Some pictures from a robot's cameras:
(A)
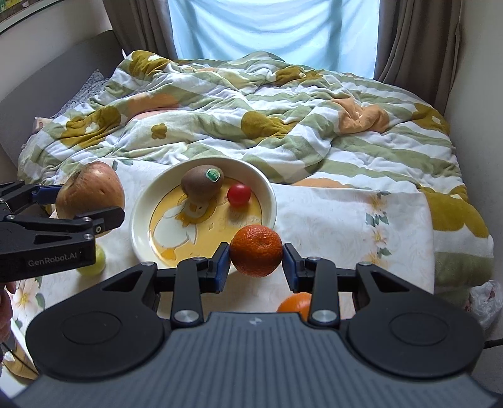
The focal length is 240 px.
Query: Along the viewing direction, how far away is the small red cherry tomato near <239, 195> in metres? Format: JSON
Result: {"estimate_m": 0.307}
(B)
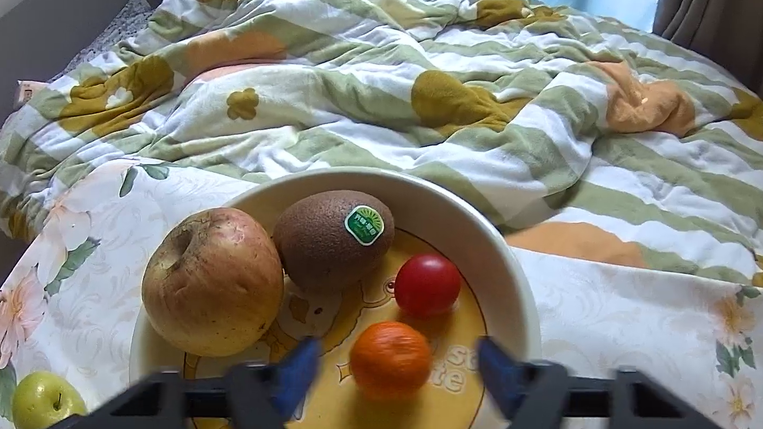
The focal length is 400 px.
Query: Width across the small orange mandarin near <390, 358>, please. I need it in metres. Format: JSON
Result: {"estimate_m": 0.034}
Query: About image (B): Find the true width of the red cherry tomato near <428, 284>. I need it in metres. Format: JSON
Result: {"estimate_m": 0.031}
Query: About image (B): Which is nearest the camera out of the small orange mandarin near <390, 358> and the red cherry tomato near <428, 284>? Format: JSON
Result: {"estimate": "small orange mandarin"}
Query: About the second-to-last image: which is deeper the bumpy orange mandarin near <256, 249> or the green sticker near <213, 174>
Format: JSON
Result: {"estimate": "green sticker"}
